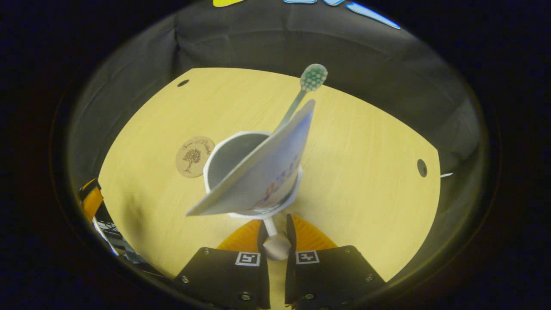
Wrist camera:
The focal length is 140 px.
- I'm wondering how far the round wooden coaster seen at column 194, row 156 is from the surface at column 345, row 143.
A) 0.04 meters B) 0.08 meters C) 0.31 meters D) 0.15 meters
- C
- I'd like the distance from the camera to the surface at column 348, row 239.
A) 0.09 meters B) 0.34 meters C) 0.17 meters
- C
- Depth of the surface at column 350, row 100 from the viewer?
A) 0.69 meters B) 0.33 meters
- B
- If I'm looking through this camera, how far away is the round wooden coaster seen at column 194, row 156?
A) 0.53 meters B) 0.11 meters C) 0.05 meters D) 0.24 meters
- D
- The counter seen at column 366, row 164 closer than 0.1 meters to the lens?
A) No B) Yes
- A
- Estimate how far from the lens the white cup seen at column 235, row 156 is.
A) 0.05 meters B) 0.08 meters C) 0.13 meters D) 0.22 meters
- C
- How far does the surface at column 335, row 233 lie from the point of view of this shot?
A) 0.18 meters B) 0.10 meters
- A
